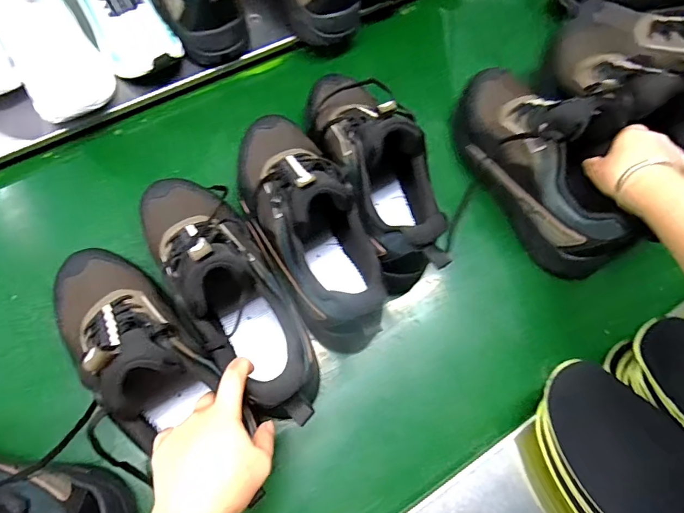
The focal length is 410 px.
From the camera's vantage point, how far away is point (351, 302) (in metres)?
0.361

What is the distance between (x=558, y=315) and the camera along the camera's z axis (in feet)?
1.595

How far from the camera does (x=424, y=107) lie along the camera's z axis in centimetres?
59.1

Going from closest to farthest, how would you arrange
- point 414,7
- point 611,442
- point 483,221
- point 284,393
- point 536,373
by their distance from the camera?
point 284,393 → point 611,442 → point 536,373 → point 483,221 → point 414,7

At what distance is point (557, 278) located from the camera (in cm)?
49.5

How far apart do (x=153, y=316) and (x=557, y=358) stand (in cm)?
42.6

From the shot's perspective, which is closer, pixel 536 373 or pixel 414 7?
pixel 536 373

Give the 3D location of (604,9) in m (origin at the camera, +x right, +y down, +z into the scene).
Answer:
(0.360, -0.342, 0.595)

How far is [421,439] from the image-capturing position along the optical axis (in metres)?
0.436

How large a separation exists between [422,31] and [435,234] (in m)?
0.436

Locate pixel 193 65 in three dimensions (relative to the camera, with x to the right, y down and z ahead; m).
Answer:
(-0.205, -0.262, 0.547)

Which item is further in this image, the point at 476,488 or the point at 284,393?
the point at 476,488

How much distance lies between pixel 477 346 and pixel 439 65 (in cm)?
41.5

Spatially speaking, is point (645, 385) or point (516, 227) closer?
point (645, 385)

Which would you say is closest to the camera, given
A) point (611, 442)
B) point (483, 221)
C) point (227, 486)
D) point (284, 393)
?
point (227, 486)

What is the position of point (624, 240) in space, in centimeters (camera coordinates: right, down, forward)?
(30.4, -1.7, 46.8)

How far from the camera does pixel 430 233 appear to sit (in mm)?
384

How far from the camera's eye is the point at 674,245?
1.117 feet

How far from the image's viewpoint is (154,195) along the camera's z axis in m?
0.435

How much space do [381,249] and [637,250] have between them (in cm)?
28.4

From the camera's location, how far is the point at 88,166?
19.40 inches

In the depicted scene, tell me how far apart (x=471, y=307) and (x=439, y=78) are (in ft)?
1.124

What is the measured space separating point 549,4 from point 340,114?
482 millimetres
